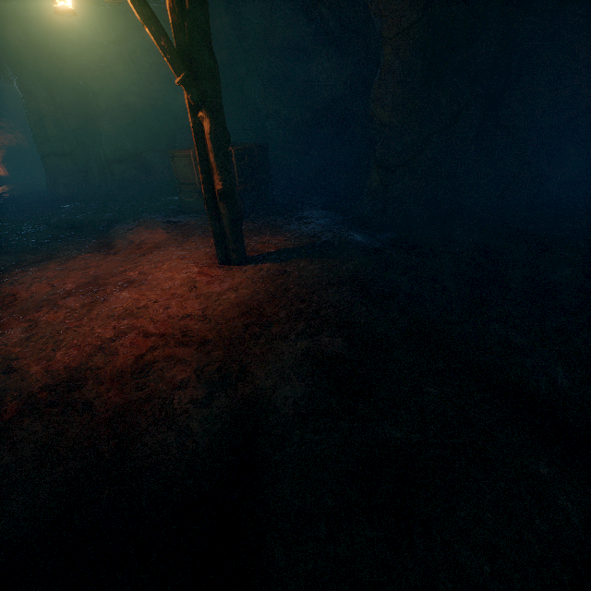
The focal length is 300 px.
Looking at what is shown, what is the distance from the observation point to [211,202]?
16.4 feet

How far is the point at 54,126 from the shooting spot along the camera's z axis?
979cm

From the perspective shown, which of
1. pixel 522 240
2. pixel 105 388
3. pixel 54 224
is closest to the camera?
pixel 105 388

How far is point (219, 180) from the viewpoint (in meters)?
4.71

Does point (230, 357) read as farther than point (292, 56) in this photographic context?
No

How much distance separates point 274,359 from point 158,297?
2.36m

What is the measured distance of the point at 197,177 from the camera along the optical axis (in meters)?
7.98

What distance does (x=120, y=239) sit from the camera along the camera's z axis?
23.1 feet

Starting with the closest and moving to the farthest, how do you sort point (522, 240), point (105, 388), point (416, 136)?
point (105, 388) → point (522, 240) → point (416, 136)

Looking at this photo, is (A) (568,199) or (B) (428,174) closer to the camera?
(B) (428,174)

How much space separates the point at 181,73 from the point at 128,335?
139 inches

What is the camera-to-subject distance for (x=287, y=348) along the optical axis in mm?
3406

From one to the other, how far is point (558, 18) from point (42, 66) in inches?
542

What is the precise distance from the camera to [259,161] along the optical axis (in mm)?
8641

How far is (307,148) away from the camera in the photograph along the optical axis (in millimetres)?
10109

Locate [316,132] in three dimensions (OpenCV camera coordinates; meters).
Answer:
(0.68, -5.30, 9.62)

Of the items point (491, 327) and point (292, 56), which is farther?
point (292, 56)

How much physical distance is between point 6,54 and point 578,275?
1518 centimetres

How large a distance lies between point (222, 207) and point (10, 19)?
9.69 m

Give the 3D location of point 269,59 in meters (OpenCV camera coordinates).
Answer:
(-0.84, -7.54, 9.45)

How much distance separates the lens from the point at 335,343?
11.2ft

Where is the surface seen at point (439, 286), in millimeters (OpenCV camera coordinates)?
(2198, -134, 4523)

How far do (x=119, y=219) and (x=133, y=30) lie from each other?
5536 mm
